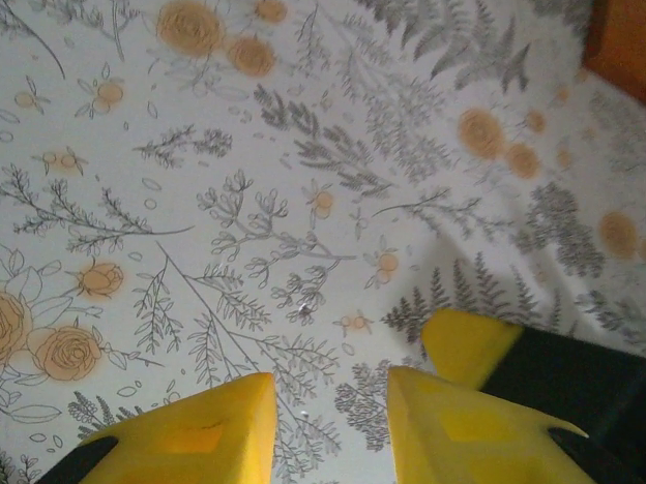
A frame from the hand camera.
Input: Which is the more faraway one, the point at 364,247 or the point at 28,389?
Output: The point at 364,247
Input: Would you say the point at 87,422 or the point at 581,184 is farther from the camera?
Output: The point at 581,184
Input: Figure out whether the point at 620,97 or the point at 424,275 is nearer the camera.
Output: The point at 424,275
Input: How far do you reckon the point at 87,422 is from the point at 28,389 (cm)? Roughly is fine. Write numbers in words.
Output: Three centimetres
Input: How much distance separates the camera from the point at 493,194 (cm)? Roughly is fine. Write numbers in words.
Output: Thirty centimetres
